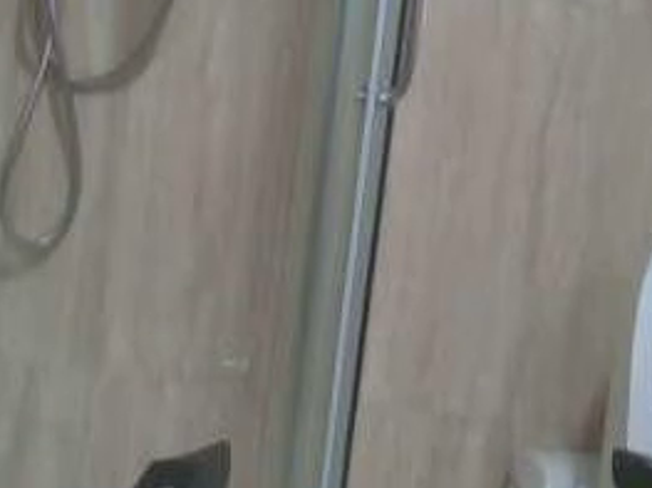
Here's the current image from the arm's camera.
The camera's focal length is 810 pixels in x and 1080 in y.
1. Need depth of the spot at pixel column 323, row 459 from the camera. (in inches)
40.2 in
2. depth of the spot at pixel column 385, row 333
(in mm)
1433 mm
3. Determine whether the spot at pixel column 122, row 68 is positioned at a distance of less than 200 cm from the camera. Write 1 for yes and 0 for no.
1
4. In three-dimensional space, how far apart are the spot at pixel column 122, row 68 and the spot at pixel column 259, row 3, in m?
0.231 m
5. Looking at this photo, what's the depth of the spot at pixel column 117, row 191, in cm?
132.8 cm
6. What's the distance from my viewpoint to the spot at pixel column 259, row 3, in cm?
133.0 cm
